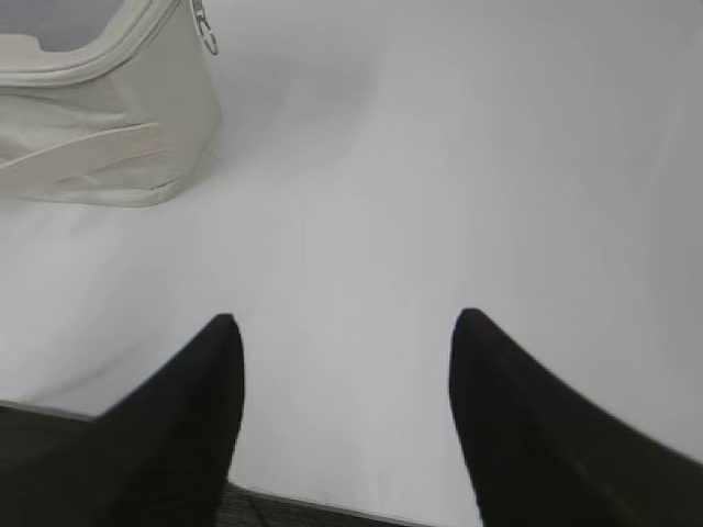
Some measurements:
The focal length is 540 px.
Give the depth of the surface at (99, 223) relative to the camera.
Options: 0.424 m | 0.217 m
0.424 m
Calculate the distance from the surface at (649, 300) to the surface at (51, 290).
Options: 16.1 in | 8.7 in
16.1 in
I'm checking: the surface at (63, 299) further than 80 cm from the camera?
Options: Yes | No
No
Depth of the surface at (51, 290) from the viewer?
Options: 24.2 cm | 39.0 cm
39.0 cm
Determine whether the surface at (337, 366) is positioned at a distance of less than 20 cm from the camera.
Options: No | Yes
No
